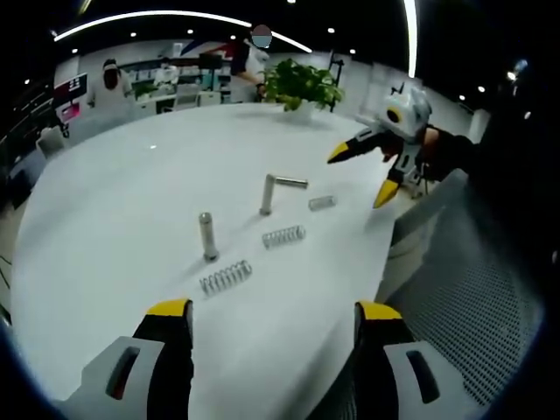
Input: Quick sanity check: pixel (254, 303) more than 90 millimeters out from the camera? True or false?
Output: true
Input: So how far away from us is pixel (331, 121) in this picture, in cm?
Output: 119.3 centimeters
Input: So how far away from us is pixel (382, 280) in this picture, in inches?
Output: 8.7 inches
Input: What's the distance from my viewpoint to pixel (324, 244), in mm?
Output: 234 millimeters
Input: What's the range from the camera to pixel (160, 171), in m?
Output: 0.315 meters
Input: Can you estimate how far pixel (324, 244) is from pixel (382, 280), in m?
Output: 0.104 meters
